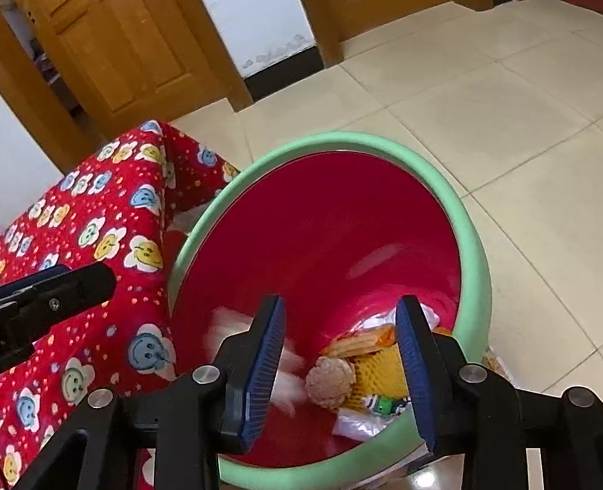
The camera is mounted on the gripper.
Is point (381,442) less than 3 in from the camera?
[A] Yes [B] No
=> [B] No
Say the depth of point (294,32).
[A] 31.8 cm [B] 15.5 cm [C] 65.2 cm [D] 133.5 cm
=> [D] 133.5 cm
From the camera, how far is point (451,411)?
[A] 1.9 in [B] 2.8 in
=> [B] 2.8 in
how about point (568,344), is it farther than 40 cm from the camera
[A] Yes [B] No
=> [A] Yes
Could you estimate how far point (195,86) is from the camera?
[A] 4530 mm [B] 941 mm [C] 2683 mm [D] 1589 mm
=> [D] 1589 mm
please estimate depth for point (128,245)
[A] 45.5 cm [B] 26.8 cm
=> [B] 26.8 cm
